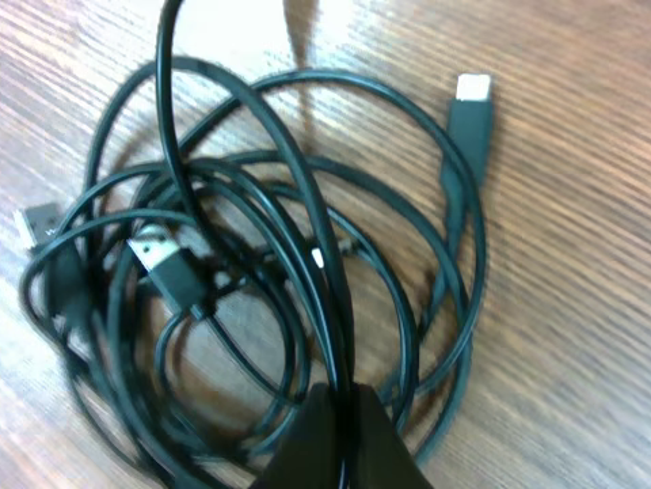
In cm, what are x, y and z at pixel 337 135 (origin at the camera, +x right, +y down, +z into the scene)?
(0.4, -3.3, 13.2)

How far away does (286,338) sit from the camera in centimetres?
13.5

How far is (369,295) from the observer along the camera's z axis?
13.3cm

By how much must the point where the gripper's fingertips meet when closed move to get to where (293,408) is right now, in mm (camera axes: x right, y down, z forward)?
(-14, 16, 43)

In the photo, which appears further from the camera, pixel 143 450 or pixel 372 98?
pixel 143 450

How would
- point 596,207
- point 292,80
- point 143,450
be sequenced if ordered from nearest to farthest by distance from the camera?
point 596,207 → point 292,80 → point 143,450

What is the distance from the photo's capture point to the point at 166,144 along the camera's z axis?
0.12 m

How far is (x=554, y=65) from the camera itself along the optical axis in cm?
11.1

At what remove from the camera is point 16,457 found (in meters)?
0.19

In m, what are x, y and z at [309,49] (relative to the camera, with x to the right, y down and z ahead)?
(-0.004, -0.059, 0.133)

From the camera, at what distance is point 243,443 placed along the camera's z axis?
14.9 cm

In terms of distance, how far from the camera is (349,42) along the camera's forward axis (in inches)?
5.06

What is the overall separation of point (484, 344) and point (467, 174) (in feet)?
0.16

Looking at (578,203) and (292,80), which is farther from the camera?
(292,80)

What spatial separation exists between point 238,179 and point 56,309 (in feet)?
0.30

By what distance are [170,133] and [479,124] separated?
0.08m

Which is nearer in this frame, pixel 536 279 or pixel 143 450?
pixel 536 279

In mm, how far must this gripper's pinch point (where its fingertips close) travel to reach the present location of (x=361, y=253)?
46

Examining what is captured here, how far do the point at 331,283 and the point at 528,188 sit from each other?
0.06m

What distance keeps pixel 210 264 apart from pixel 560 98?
114 mm

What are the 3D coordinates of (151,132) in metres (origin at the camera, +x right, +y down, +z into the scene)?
(-0.060, -0.039, 0.154)

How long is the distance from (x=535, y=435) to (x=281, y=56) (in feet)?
0.44

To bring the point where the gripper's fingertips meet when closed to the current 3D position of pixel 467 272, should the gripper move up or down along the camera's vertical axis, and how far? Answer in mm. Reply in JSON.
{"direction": "up", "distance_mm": 27}

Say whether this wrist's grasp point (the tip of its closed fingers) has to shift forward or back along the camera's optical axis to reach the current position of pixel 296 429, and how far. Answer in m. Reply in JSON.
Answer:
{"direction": "back", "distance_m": 0.024}

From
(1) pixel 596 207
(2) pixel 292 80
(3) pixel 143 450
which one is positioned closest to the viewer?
(1) pixel 596 207

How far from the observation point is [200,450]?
0.15 m

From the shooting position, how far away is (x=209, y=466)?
15.7 cm
